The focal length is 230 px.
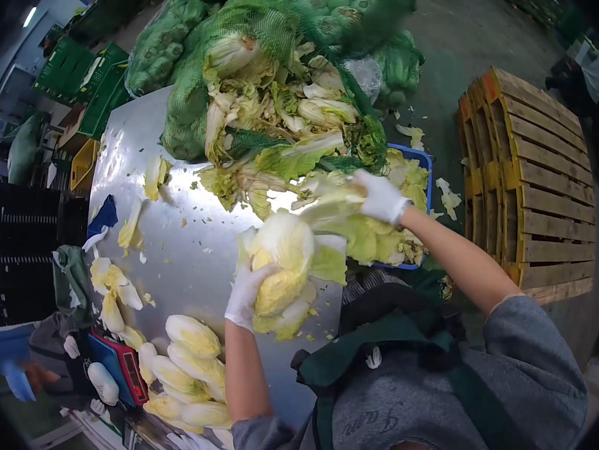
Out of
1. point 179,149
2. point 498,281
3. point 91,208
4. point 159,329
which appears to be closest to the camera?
point 498,281

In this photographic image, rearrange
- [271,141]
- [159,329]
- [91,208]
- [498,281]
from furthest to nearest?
[91,208]
[159,329]
[271,141]
[498,281]

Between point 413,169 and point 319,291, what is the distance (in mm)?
842

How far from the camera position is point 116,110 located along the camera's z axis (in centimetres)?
76.1

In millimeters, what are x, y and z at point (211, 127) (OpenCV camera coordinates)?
(-200, -221, 462)

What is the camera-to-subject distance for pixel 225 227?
0.595m

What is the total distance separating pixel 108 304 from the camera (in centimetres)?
62.3

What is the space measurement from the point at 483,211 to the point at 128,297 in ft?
5.574

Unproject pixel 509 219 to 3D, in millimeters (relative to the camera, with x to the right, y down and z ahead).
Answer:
(957, -30, 715)

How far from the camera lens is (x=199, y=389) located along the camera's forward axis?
21.29 inches

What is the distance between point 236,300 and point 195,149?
0.425 m

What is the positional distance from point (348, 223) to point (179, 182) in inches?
20.15

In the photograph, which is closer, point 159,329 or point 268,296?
point 268,296

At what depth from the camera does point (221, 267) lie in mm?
585

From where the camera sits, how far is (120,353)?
577 millimetres

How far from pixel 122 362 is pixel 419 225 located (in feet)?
3.465

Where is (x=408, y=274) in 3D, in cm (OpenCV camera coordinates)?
(68.1, 30.7, 130.2)

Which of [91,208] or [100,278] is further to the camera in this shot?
[91,208]

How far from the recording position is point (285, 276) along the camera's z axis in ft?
1.263

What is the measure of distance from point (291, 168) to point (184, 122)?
0.300m

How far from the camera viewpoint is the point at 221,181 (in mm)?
533

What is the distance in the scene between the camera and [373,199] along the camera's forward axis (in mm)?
377

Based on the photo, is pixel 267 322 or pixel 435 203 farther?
pixel 435 203
